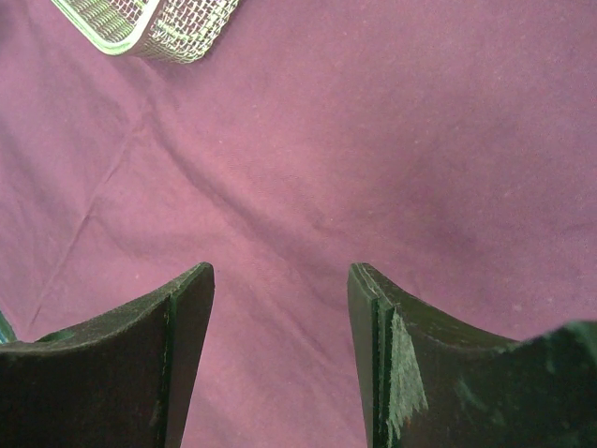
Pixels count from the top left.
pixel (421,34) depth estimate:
21 centimeters
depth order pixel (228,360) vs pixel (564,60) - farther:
Pixel (228,360)
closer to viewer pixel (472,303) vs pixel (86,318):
Pixel (472,303)
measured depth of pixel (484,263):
21 centimeters
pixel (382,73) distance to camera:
22 centimeters
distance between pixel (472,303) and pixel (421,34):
16 centimeters
